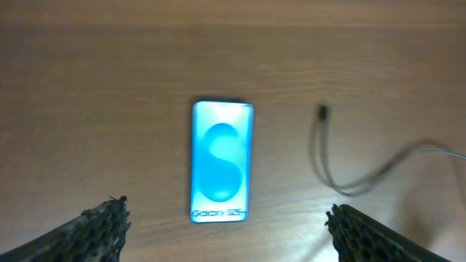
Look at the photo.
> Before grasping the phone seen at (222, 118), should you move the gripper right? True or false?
False
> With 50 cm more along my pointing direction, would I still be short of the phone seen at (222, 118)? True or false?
False
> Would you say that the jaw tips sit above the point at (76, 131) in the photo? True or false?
False
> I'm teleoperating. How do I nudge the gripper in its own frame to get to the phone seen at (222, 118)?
1.4 cm left, then 4.6 cm down, then 20.6 cm forward
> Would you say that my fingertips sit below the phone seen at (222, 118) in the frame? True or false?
True
